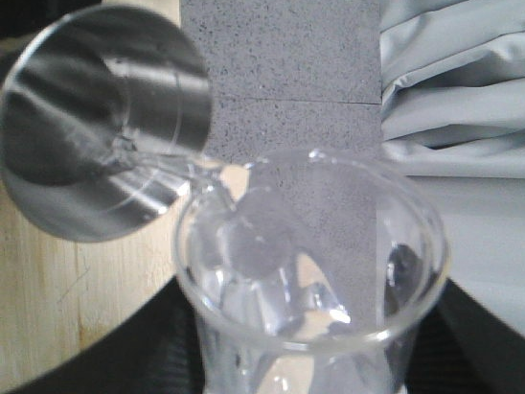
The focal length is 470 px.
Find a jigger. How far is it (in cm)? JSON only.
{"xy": [111, 77], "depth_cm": 10.7}
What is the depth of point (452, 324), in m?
0.080
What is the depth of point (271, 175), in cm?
11.9
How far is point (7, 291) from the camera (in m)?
0.194
